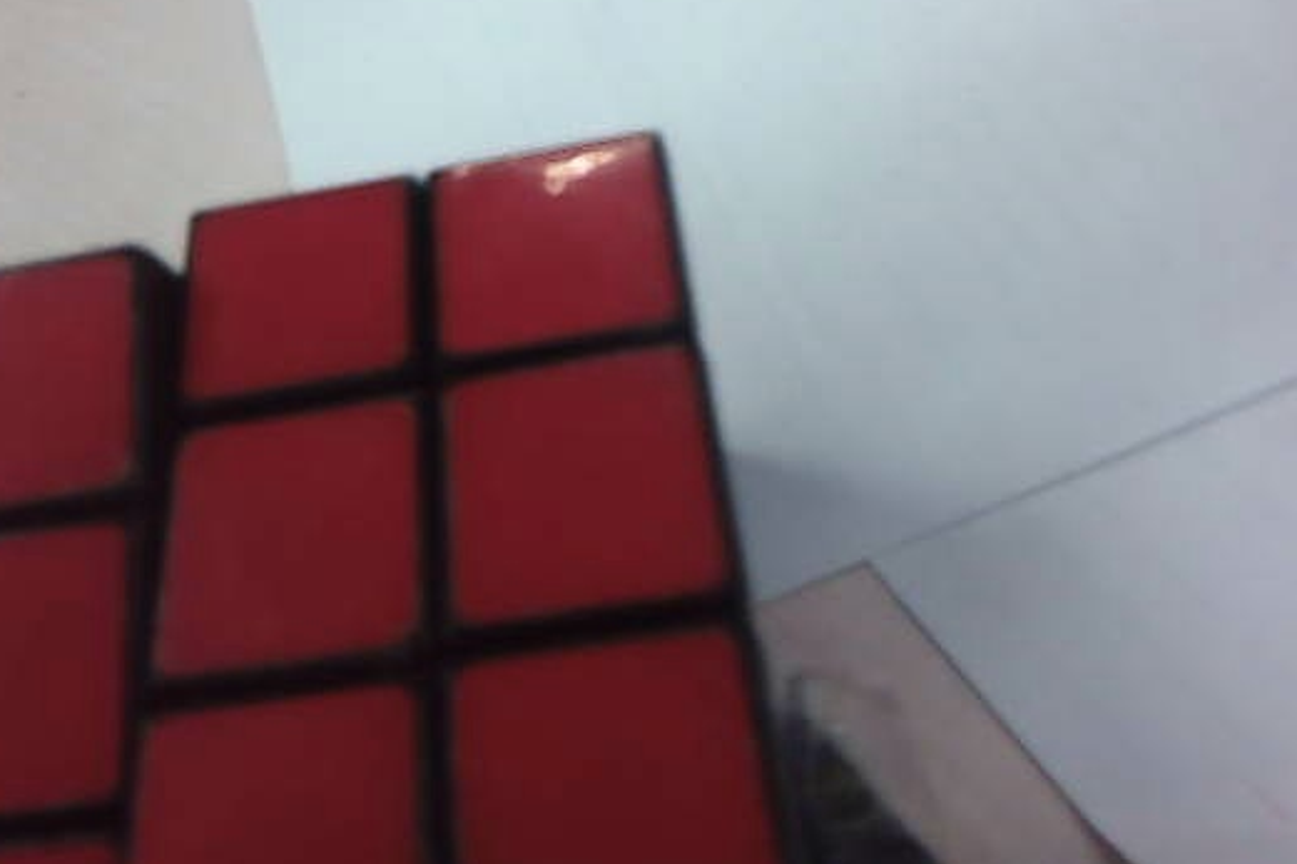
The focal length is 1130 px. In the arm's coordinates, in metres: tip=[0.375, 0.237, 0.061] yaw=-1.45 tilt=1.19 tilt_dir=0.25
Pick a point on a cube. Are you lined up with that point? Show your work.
Cube: at (608, 760)
Where the gripper would land if lowered straight down: (431, 738)
Error right in the image ~ 0.022 m
Error up in the image ~ -0.009 m
Image right, in the arm's axes = (cos(yaw), sin(yaw)) = (cos(-1.45), sin(-1.45)) = (0.121, -0.993)
Image up, in the arm's axes = (-sin(yaw), cos(yaw)) = (0.993, 0.121)
Move = error right * image right + error up * image up = 0.022 * (0.121, -0.993) + (-0.009) * (0.993, 0.121) = (-0.006, -0.023) m
Target = tip + move = (0.375, 0.237) + (-0.006, -0.023) = (0.369, 0.214) m
Length of the move = sqrt((-0.006)**2 + (-0.023)**2) = 0.024 m
Lined up (within 0.02 m)? 0.024 >= 0.02, so no
